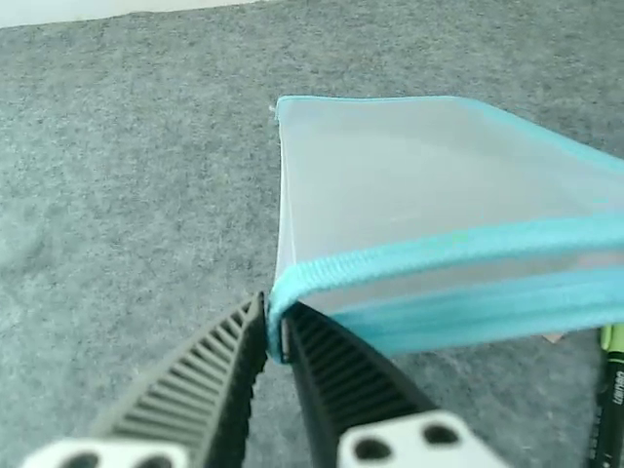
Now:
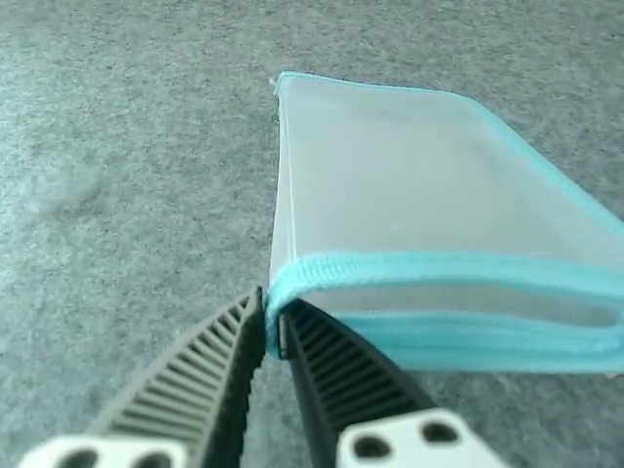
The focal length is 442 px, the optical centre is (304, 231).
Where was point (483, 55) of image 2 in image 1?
[418, 34]
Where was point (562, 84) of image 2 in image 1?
[498, 50]
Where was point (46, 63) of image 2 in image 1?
out of view
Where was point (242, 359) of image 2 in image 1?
on the gripper
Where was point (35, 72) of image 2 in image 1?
out of view
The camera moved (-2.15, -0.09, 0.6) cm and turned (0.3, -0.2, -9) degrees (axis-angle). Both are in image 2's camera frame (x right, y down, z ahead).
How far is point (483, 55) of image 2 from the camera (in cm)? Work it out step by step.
Same point in image 1: (418, 34)
Lens distortion: small
Without the rotation = (418, 34) rotated by (-0.3, 0.2, 9) degrees = (449, 57)
Disparity in x = 449 - 483 = -34 px
Pixels from centre = 449 - 304 = 145 px
Depth = (focal length * move right - pixels from centre * move ahead) / disparity = (442 * (-2.15) - 145 * 0.6) / (-34) = (-950.3 - 87) / (-34) = -1037.3 / (-34) = 30.5 cm
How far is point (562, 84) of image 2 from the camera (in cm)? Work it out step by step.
Same point in image 1: (498, 50)
Lens distortion: small
Without the rotation = (498, 50) rotated by (-0.3, 0.2, 9) degrees = (525, 85)
Disparity in x = 525 - 562 = -37 px
Pixels from centre = 525 - 304 = 221 px
Depth = (focal length * move right - pixels from centre * move ahead) / disparity = (442 * (-2.15) - 221 * 0.6) / (-37) = (-950.3 - 132.6) / (-37) = -1082.9 / (-37) = 29.3 cm
